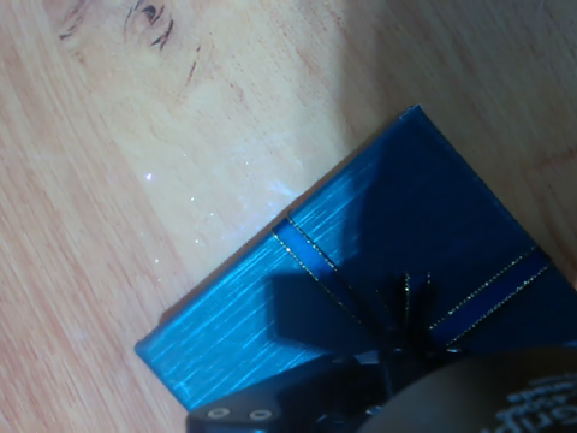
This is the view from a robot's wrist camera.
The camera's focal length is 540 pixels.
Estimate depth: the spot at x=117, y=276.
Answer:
Its depth is about 25.5 centimetres.
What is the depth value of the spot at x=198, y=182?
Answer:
Approximately 25.0 centimetres.
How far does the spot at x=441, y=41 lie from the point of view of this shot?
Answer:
Roughly 23.8 centimetres.
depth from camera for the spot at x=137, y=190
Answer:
25.2 centimetres.
